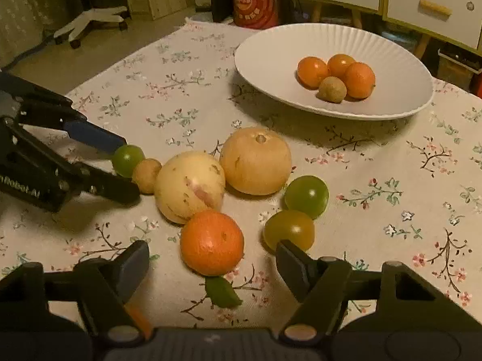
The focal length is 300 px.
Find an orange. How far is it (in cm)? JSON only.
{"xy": [212, 242], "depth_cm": 16.4}
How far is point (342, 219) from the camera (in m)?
0.189
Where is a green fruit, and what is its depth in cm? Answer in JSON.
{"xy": [306, 195], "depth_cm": 19.0}
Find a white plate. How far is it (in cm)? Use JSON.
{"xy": [268, 58], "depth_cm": 31.6}
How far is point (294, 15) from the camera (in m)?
1.124
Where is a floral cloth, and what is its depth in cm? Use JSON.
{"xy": [436, 191], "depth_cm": 18.9}
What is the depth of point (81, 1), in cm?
158.0
